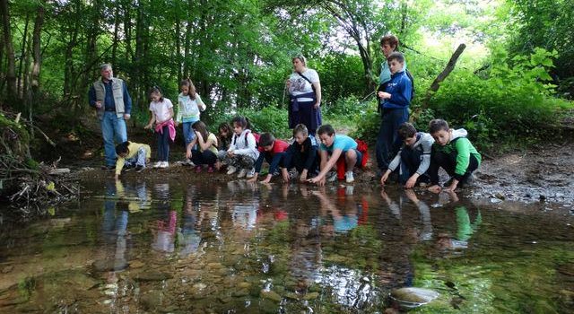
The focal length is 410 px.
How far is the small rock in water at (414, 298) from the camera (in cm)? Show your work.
Opposite edges: (389, 295), (438, 295)
True size: about 22.8 cm
Size in the image = 438 - 389 = 49 px
Depth = focal length * true size / size in the image = 410 * 22.8 / 49 = 190.8 cm
